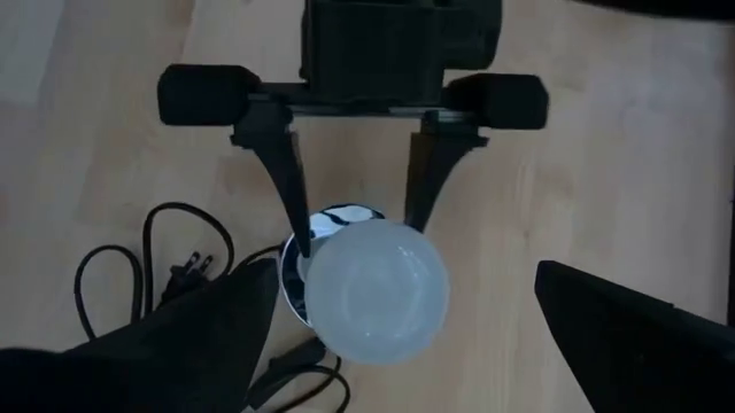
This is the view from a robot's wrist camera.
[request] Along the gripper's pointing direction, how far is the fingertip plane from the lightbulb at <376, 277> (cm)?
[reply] 2.7
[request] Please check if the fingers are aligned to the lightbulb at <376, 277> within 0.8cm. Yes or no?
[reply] No.
